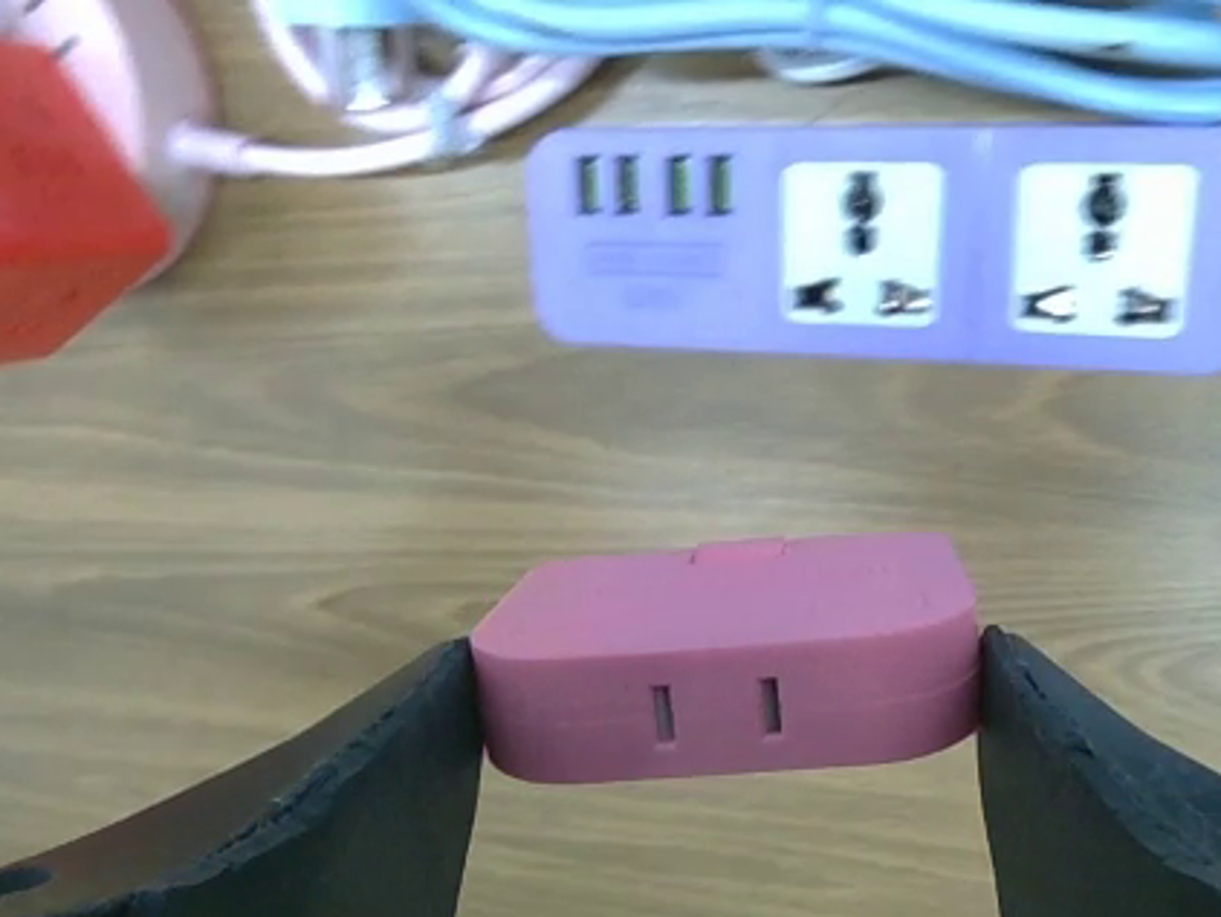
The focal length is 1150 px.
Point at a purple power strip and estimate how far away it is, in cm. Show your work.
Position in the image: (1051, 247)
Opposite edges: (896, 356), (901, 124)
Size in pixels = √((901 − 896)² + (356 − 124)²) = 232 px
Physical size ≈ 4.8 cm
Depth = focal length × physical size ÷ size in pixels = 1150 × 4.8 ÷ 232 = 23.8 cm
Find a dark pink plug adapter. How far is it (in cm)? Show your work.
Position in the image: (776, 652)
Opposite edges: (480, 674), (979, 642)
Size in pixels = √((979 − 480)² + (674 − 642)²) = 500 px
Physical size ≈ 6.1 cm
Depth = focal length × physical size ÷ size in pixels = 1150 × 6.1 ÷ 500 = 14.0 cm
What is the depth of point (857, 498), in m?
0.296
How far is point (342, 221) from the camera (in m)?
0.306
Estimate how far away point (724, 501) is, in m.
0.304
